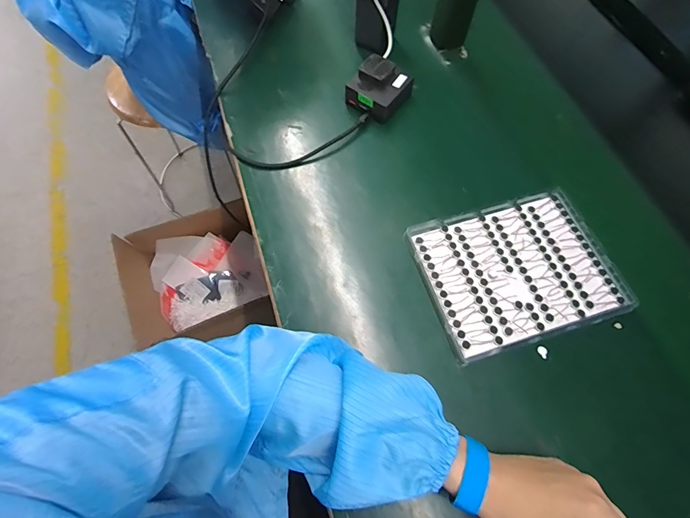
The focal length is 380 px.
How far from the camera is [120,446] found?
239 mm

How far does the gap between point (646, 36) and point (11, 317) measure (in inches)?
67.12

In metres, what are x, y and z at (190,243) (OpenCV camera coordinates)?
(-0.420, -0.041, 1.033)

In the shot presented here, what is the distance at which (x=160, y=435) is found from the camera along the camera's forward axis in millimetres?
257

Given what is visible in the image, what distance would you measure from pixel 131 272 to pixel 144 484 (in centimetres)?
71.0

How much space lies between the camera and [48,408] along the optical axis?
0.732ft

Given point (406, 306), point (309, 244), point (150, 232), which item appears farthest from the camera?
point (150, 232)

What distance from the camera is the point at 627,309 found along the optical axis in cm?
41.9

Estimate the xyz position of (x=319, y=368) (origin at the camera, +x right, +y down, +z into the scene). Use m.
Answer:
(-0.025, 0.107, 0.371)

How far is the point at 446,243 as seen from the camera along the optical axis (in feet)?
1.50

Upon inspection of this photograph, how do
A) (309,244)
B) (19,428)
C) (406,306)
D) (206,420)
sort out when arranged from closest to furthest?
(19,428) → (206,420) → (309,244) → (406,306)

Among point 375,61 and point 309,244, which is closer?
point 309,244

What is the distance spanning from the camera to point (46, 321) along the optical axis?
1171mm

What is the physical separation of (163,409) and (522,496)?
279 millimetres

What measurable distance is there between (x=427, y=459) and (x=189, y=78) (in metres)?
0.83

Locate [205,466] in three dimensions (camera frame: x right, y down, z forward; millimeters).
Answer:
(-115, 171, 313)

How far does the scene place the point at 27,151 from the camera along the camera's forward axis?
4.749ft

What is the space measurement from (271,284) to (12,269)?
1.22 metres

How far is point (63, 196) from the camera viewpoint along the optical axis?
1.29 meters

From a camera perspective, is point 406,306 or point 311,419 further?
point 406,306

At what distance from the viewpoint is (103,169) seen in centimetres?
130.8

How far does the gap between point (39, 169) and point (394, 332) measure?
1498 millimetres

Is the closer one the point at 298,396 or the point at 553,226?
the point at 298,396
